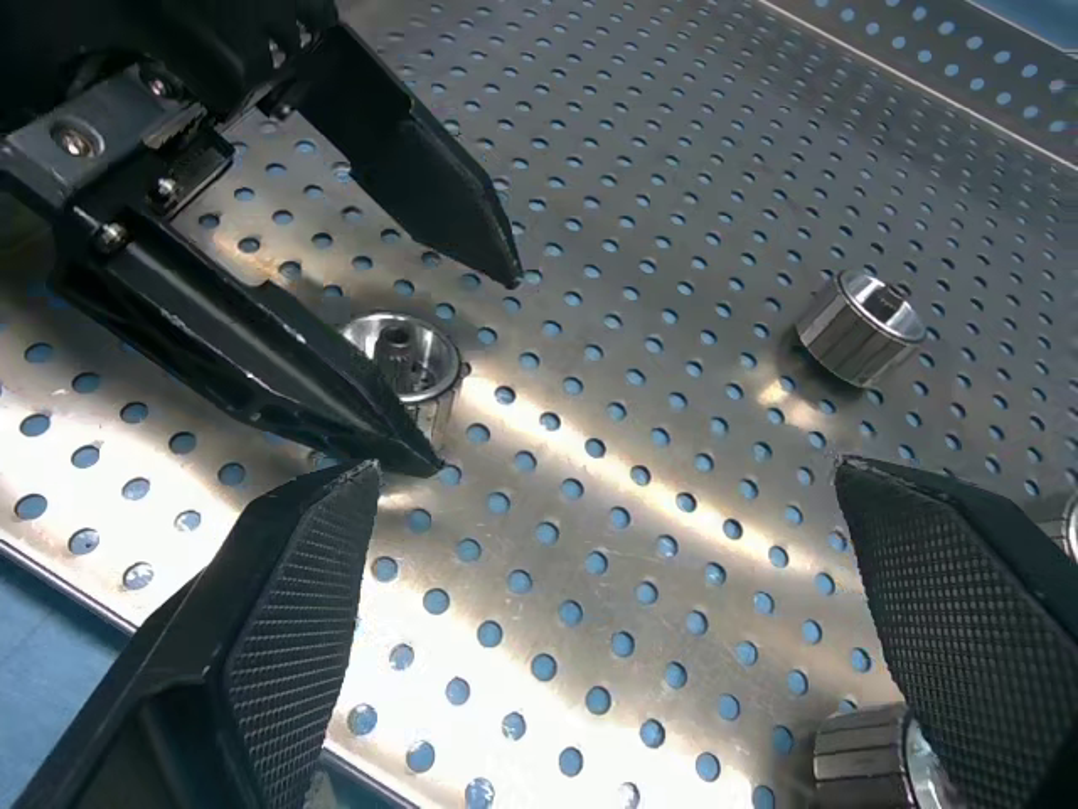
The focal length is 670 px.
(1) How far into the scene is the glossy fluted metal roller at (859, 327), counting from the camera in centimeters?
Solution: 22 centimetres.
(2) From this photo, how wide is the glossy fluted metal roller at (859, 327) in centimeters?
Solution: 4 centimetres.
